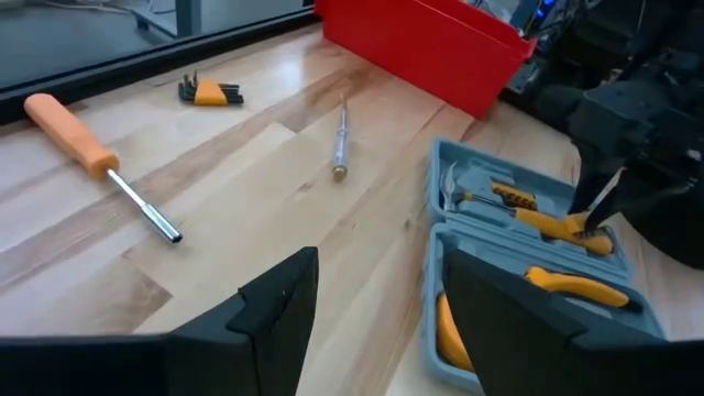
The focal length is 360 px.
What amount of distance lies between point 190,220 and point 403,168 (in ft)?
0.689

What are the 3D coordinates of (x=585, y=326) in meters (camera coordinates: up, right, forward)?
(-0.022, 0.040, 0.061)

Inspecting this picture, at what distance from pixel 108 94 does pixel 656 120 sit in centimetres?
44.0

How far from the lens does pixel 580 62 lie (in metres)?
0.496

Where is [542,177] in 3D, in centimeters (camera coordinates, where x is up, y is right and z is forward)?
(2.6, 21.1, 39.7)

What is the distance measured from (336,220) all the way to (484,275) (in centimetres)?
21.8

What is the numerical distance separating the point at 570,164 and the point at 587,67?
0.141 m

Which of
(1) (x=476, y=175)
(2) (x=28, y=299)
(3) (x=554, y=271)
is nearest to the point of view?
(2) (x=28, y=299)

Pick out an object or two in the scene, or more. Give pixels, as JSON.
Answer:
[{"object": "case", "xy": [528, 274]}]

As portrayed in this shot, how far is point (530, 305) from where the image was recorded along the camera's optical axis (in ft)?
0.226

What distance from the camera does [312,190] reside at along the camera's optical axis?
31.4 centimetres

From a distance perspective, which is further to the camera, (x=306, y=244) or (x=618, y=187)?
(x=618, y=187)

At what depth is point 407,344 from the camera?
0.241 metres

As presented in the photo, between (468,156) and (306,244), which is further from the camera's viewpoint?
(468,156)

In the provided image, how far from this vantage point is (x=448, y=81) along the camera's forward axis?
0.483m

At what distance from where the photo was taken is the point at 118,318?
0.201 meters

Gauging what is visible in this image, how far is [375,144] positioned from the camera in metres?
0.387

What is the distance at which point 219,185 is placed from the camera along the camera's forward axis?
288 millimetres
